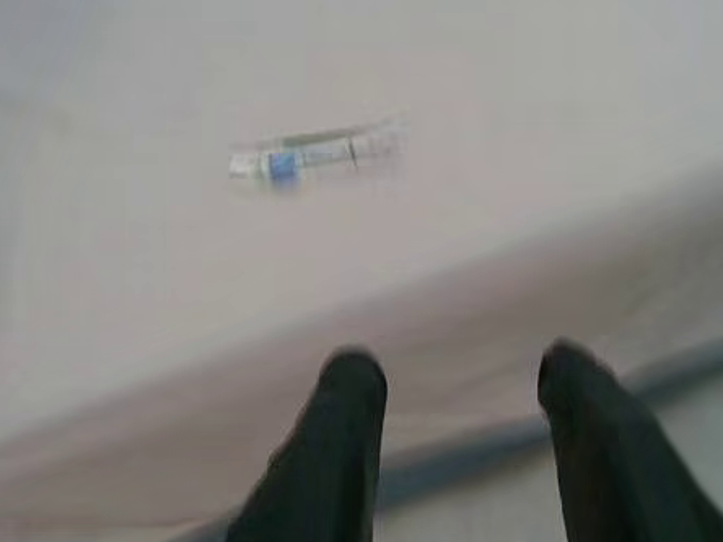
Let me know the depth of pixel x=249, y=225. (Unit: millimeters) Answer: 559mm
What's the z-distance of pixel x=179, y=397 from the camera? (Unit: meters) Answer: 0.496m
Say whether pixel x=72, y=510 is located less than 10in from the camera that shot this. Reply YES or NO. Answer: NO
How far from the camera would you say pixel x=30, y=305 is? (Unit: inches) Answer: 21.8in
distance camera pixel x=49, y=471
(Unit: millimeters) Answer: 503mm
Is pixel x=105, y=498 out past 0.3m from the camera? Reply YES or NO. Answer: YES
